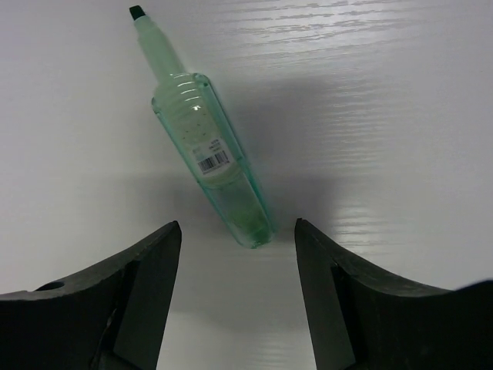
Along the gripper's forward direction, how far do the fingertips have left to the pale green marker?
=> 0.030 meters.
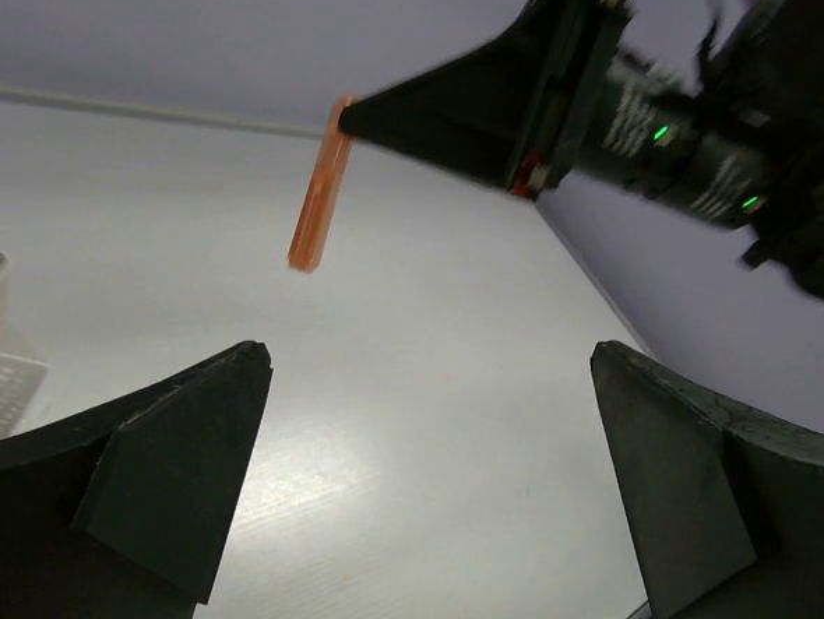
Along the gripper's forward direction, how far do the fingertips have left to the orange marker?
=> 0.104 meters.
